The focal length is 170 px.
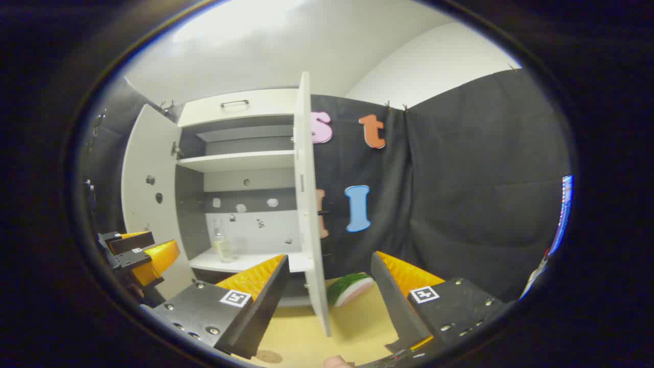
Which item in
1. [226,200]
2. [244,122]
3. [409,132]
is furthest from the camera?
[409,132]

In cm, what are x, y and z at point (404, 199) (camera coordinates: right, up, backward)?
(53.5, -8.9, -104.9)

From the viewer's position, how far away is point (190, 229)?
45.8 centimetres

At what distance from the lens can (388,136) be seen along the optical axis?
1.060 meters

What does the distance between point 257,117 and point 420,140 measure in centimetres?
107.5

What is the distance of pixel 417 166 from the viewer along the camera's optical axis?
1048mm

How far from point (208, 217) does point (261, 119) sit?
21.58 inches

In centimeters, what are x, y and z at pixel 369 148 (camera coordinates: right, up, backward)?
(27.3, 28.5, -100.8)

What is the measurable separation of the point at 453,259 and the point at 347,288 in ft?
2.284

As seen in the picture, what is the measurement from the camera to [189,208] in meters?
0.477

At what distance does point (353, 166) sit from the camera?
95.6 centimetres

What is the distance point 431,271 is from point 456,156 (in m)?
0.877

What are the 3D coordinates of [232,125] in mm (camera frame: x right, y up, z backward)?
(-377, 277, -524)

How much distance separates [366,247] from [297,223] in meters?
0.494

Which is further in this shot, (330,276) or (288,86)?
(330,276)

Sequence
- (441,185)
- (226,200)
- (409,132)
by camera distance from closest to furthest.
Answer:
(226,200)
(441,185)
(409,132)

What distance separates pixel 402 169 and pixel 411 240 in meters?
0.589

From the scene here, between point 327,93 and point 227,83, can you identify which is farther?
point 327,93

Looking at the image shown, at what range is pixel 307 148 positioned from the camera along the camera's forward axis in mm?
267

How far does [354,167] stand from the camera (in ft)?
3.148

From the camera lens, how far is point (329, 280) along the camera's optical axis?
2.938 feet

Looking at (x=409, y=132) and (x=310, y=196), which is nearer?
(x=310, y=196)

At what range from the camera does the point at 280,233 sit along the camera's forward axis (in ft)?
2.389
